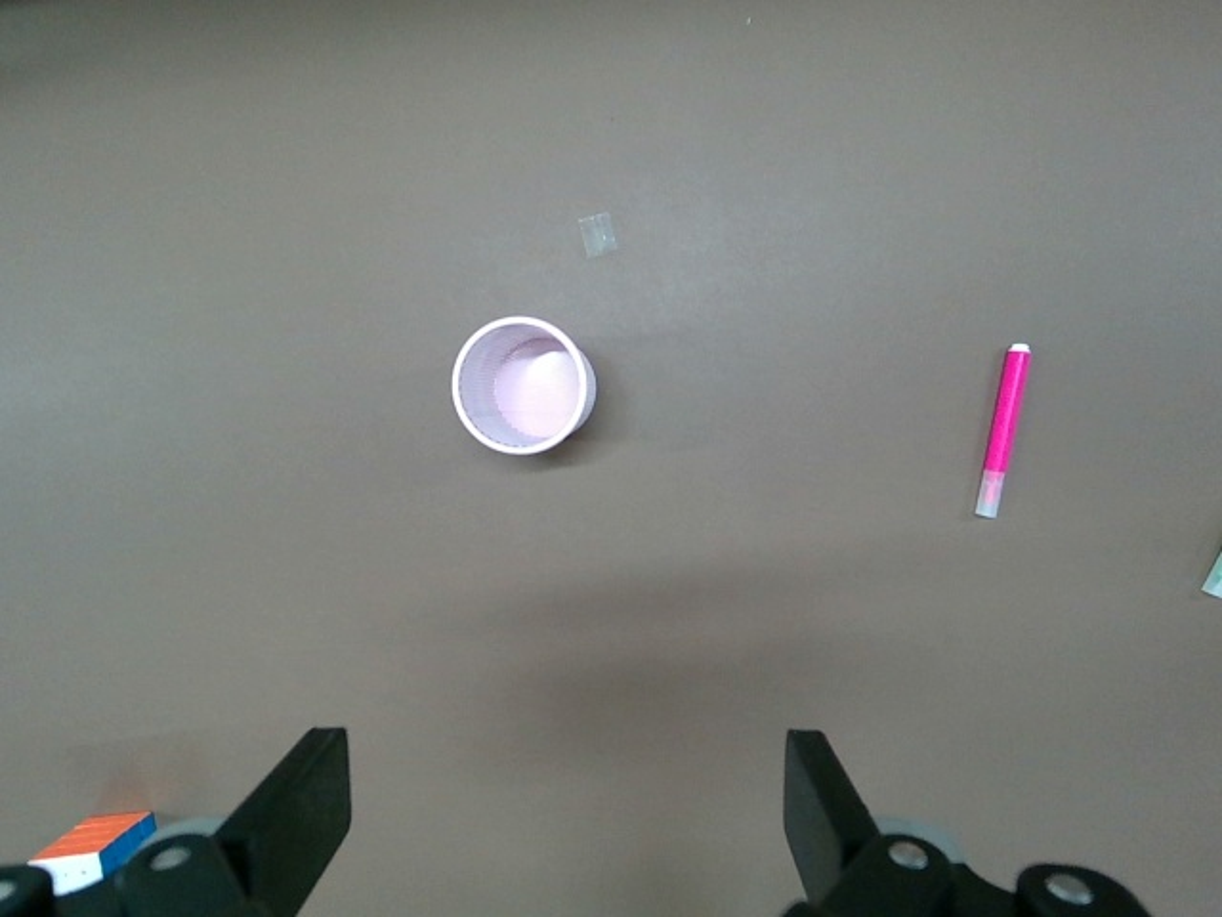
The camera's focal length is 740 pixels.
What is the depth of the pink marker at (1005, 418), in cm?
55.4
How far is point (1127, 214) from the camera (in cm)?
53.7
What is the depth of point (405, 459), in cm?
58.7
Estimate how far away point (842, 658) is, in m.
0.581
